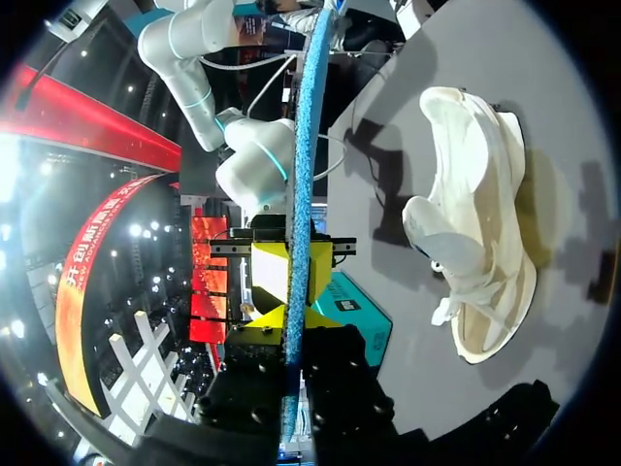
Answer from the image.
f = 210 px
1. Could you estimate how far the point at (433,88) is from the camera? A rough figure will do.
About 5in
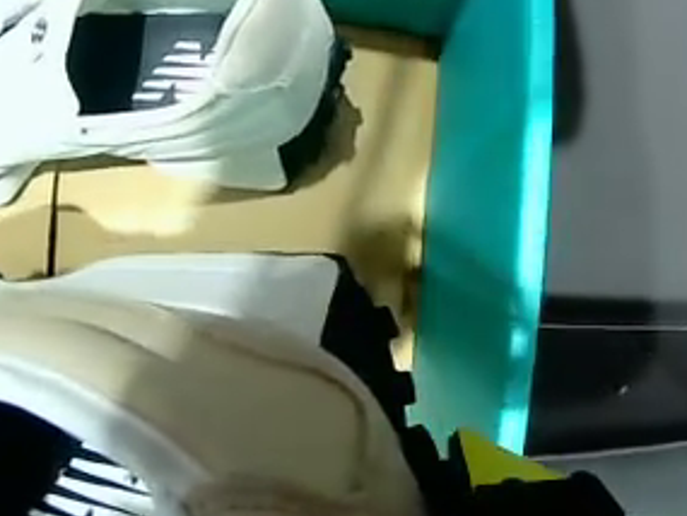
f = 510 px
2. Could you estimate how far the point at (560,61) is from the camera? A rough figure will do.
About 11in
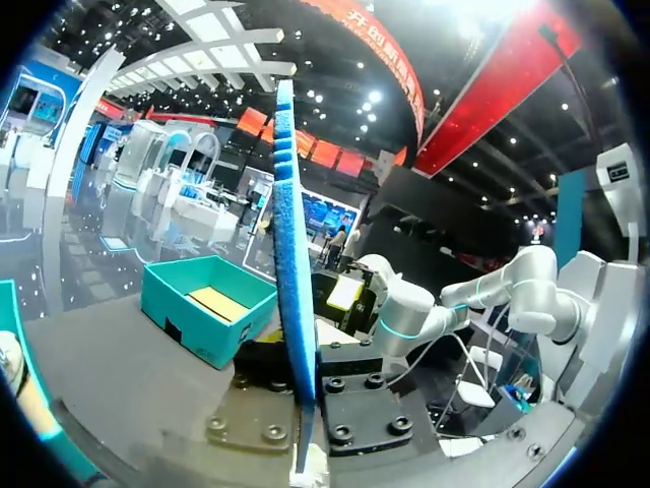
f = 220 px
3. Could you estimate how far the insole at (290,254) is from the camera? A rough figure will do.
About 2in
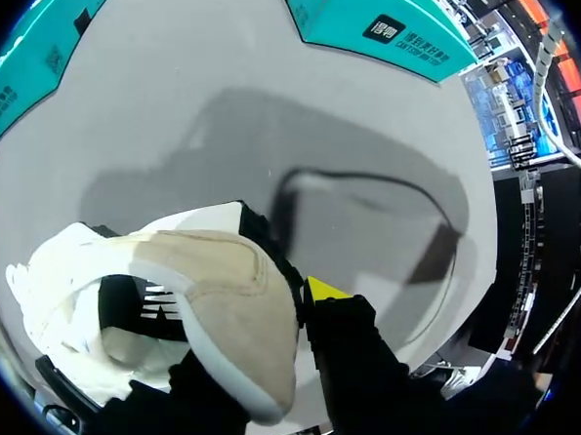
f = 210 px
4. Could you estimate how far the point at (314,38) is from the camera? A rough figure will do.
About 8in
